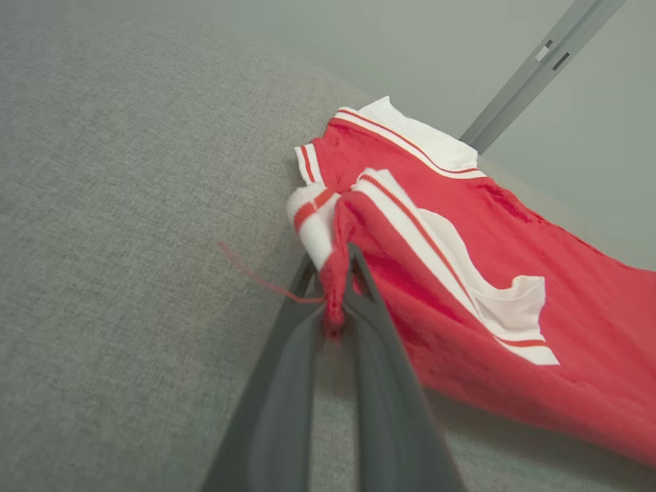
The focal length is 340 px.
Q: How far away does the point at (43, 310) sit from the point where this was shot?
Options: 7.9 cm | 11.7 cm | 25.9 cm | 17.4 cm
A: 11.7 cm
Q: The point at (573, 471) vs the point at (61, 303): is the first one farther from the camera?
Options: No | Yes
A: Yes
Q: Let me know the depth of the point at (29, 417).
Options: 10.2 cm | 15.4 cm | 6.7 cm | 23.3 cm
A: 10.2 cm
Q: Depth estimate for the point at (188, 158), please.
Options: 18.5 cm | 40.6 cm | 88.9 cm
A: 18.5 cm
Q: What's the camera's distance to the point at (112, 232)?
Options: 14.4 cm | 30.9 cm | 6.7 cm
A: 14.4 cm
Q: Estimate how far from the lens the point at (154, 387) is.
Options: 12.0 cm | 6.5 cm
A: 12.0 cm
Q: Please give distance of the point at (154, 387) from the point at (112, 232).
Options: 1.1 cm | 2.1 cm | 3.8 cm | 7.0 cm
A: 7.0 cm
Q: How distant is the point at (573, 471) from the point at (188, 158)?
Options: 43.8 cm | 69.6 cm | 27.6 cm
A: 27.6 cm
